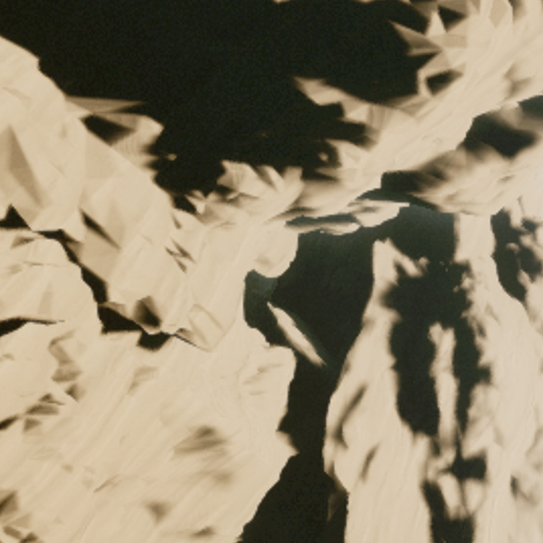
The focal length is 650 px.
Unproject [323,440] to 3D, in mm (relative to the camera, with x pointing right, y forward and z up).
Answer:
(2744, 33229, -8917)

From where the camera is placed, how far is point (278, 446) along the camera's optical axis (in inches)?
1188

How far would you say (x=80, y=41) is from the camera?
20424 millimetres

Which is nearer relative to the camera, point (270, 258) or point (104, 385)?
point (104, 385)

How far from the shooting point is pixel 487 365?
125 ft

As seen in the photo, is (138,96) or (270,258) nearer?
(138,96)

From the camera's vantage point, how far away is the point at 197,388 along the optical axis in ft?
89.7

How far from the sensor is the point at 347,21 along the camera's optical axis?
2002cm

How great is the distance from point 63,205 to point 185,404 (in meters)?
6.76

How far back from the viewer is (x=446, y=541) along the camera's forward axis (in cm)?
3309

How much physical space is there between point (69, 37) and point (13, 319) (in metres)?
7.86

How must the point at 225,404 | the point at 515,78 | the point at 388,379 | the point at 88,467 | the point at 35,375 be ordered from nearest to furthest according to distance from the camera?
the point at 35,375
the point at 88,467
the point at 515,78
the point at 225,404
the point at 388,379

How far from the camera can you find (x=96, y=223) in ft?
66.1

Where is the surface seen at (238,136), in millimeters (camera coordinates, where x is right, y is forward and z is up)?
(-805, 21625, 3931)

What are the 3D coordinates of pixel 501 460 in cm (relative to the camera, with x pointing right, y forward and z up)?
(1380, 3603, -1128)

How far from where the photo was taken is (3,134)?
19.3 m

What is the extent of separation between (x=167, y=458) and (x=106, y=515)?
2673mm

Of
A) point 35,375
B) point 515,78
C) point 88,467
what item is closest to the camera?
point 35,375

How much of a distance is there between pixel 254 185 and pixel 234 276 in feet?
10.8

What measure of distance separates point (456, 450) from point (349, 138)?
861 inches

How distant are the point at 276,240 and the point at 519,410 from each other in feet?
59.2

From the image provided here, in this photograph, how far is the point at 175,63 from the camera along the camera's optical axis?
20.9 metres

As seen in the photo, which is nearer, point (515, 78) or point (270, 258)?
point (515, 78)
